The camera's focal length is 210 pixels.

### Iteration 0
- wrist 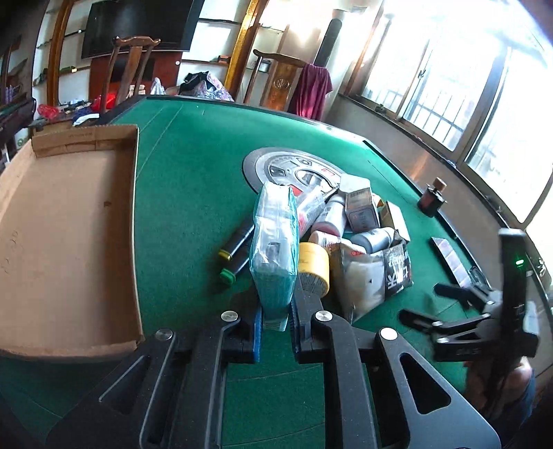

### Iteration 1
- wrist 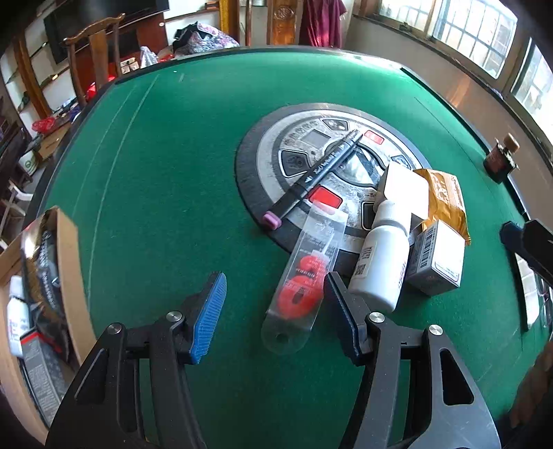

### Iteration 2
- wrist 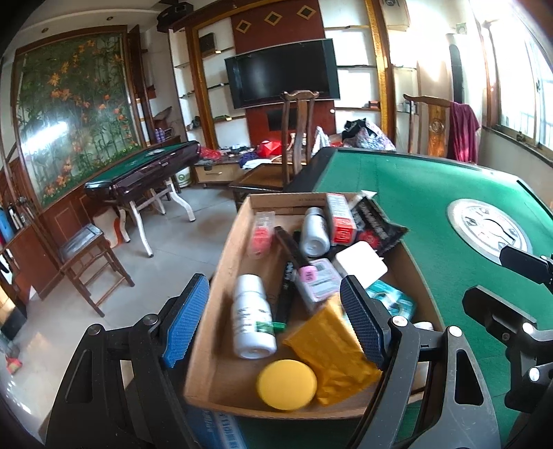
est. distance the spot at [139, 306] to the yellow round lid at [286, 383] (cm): 144.9
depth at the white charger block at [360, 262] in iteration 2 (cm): 20.9
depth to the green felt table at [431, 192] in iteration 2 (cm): 38.6
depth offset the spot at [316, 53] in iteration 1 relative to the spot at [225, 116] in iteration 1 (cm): 16.1
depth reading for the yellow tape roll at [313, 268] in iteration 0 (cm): 15.7
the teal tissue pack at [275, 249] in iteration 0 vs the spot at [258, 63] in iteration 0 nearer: teal tissue pack at [275, 249] in iteration 0
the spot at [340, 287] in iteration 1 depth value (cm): 9.9
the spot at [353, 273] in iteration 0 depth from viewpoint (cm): 16.3
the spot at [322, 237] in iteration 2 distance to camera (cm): 24.9
